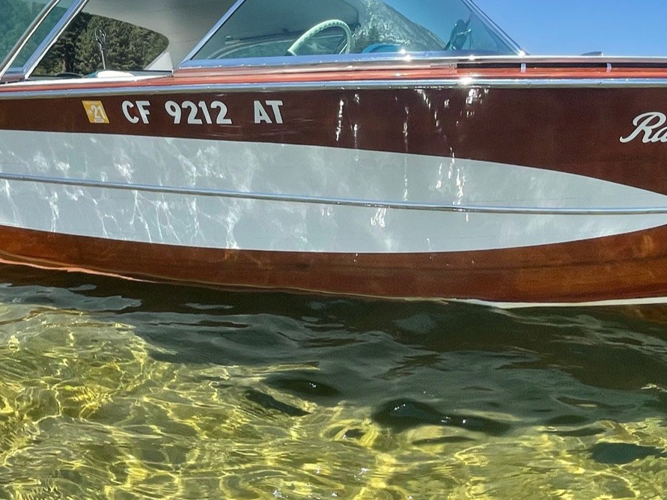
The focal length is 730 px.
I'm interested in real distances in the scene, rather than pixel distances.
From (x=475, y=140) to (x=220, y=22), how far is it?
69.1 inches

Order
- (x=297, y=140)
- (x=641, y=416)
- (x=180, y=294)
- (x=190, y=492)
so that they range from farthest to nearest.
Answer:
1. (x=180, y=294)
2. (x=297, y=140)
3. (x=641, y=416)
4. (x=190, y=492)

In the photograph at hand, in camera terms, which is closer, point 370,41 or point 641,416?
point 641,416

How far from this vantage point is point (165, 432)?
9.37ft

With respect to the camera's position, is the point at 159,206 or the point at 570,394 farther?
the point at 159,206

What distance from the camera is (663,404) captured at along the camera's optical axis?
10.8ft

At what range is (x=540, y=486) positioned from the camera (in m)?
2.59

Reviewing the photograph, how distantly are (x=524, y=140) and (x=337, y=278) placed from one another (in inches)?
50.6

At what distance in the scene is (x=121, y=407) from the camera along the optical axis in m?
3.06

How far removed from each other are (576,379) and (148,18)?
4496mm

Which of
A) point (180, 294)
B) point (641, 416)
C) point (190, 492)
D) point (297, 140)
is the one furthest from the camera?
point (180, 294)

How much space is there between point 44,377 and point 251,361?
920mm

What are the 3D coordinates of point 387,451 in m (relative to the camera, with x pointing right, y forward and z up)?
(0.20, 2.79, -0.74)

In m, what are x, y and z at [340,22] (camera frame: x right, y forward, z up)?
(0.05, 4.21, 1.35)

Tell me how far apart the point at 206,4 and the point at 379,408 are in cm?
403

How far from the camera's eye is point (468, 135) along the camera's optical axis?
3413mm

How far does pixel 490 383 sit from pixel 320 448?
1023 millimetres

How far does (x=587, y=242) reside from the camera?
3.49 m

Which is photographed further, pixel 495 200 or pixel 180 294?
pixel 180 294

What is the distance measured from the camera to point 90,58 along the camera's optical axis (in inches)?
227

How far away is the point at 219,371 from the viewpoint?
136 inches

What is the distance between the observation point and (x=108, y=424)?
2.90 meters

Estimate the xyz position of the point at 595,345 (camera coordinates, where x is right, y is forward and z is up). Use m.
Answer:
(1.42, 3.98, -0.50)
